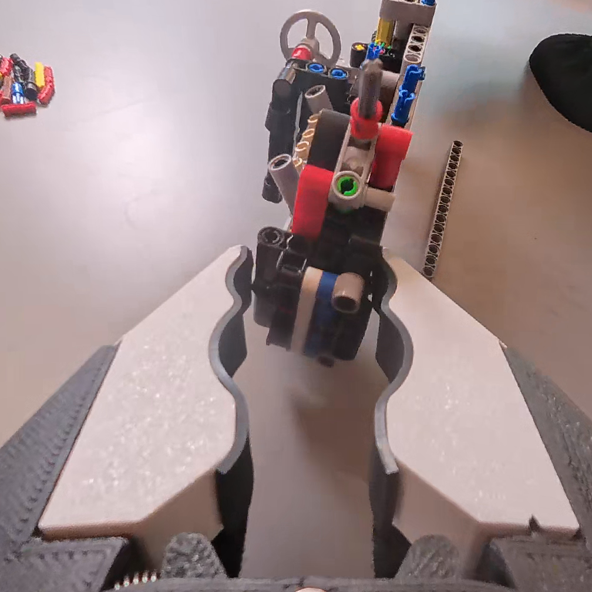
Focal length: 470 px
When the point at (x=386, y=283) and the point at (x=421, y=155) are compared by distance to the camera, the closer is the point at (x=386, y=283).
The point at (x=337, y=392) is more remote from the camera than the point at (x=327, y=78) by 37 millimeters.
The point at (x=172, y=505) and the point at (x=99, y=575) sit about 11 millimeters from each other.
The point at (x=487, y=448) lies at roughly 73 millimeters from the camera.
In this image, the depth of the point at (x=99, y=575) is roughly 59 millimeters.
